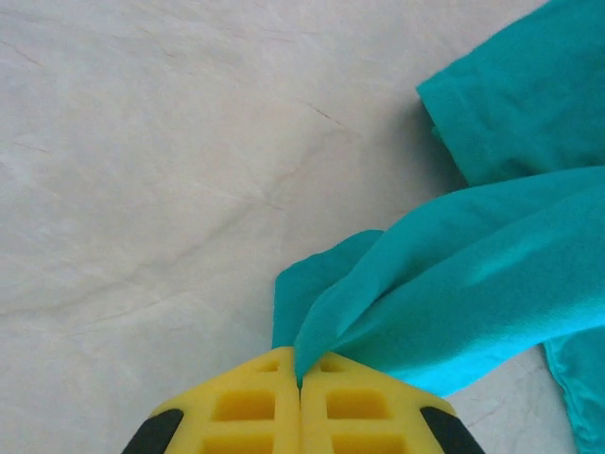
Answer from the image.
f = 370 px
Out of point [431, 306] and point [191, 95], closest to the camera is point [431, 306].
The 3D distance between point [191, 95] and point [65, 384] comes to 6 inches.
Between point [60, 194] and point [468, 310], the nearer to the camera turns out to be point [468, 310].
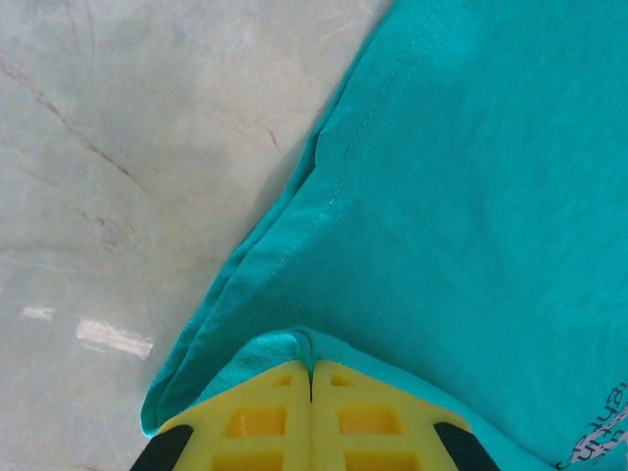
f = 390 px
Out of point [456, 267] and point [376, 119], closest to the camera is point [376, 119].
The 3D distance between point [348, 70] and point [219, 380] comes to 4 inches.
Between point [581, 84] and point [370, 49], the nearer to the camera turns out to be point [370, 49].
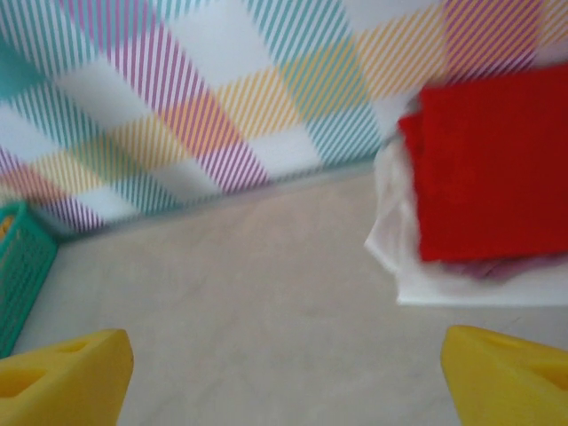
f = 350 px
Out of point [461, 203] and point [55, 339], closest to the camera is point [461, 203].
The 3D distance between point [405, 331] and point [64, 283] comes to 22 inches.
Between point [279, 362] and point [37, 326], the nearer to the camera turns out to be point [279, 362].
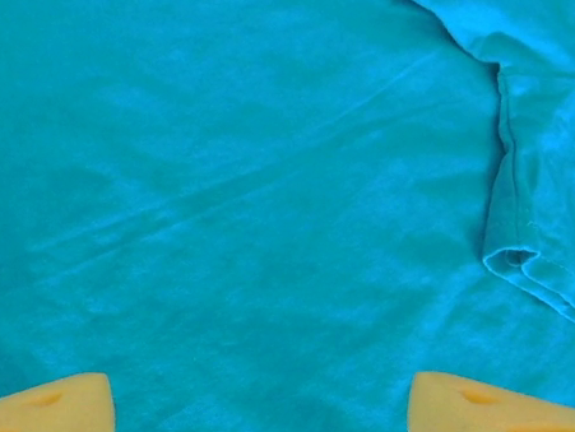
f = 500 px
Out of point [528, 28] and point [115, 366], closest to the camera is point [115, 366].
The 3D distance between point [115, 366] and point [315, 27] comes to 6 inches.
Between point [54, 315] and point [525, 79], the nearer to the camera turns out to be point [54, 315].
